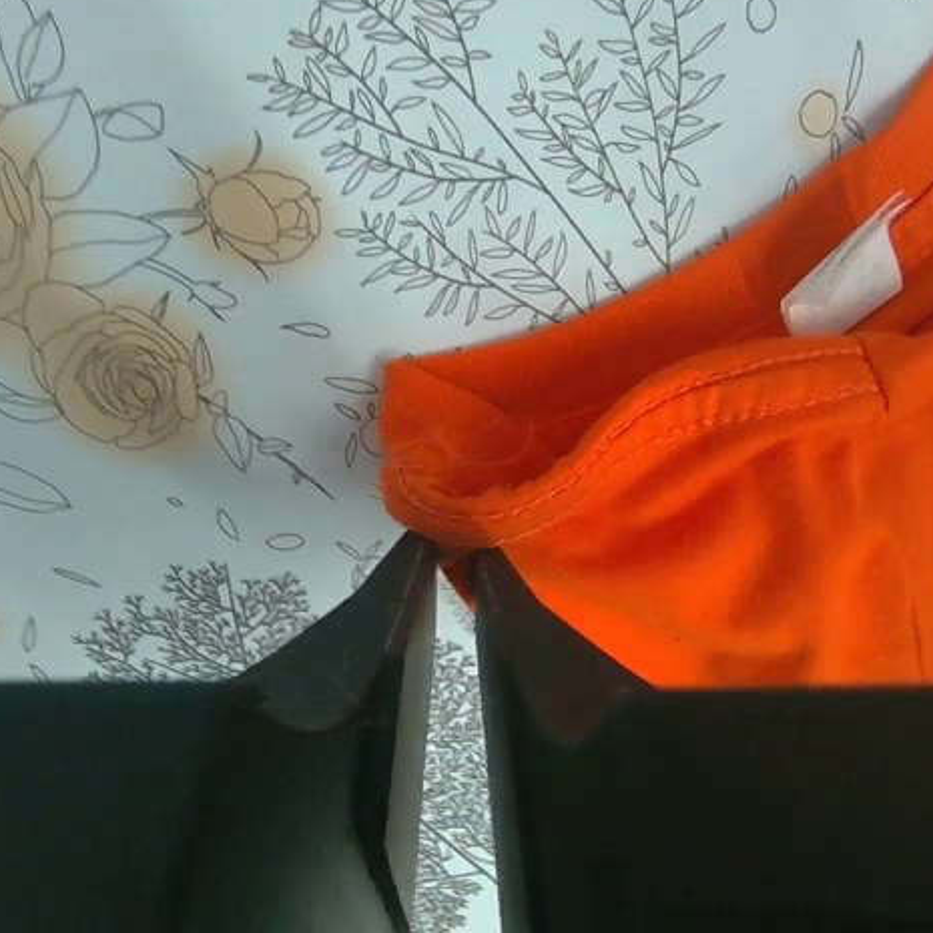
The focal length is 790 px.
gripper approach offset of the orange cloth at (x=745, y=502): 1.6 centimetres
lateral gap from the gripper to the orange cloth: 6.1 centimetres right
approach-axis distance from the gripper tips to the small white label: 4.5 centimetres
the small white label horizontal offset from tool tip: 8.1 centimetres right
